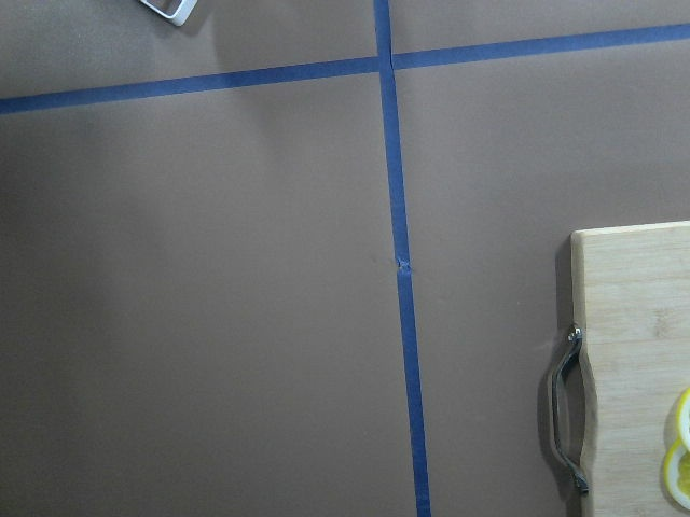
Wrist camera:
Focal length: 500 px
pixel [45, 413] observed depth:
363mm.
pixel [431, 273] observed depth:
340mm.
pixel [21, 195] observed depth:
347mm.
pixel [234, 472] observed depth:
361mm.
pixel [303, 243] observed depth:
342mm.
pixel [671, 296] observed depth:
319mm.
